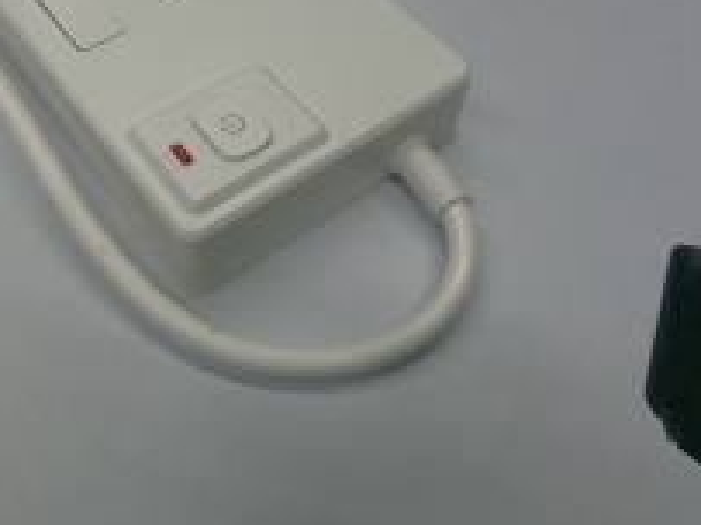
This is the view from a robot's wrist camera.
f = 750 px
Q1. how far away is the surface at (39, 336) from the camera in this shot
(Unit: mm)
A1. About 166 millimeters.

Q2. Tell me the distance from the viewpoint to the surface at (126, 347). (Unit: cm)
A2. About 16.7 centimeters.

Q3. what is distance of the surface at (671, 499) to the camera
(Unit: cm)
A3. About 16.8 centimeters.

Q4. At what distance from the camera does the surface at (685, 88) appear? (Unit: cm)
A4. About 23.0 centimeters.

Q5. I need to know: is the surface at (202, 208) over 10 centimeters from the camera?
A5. Yep.

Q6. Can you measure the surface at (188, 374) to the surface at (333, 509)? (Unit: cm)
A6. About 4.2 centimeters.

